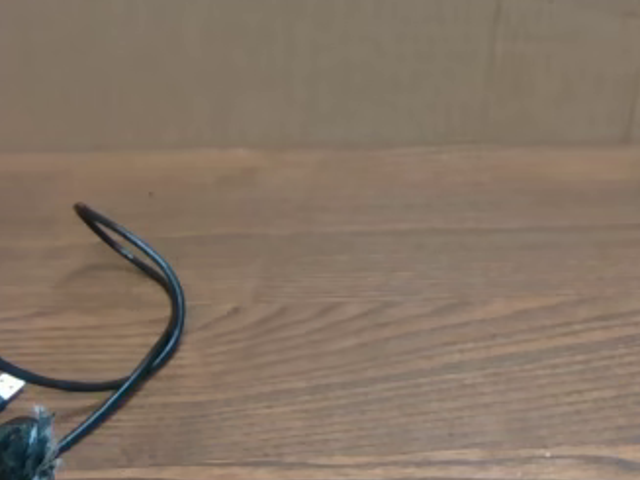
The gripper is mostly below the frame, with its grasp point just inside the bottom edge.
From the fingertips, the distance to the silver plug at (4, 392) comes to 11.8 inches.
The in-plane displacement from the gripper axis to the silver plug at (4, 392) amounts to 7.4 inches left and 5.7 inches down.
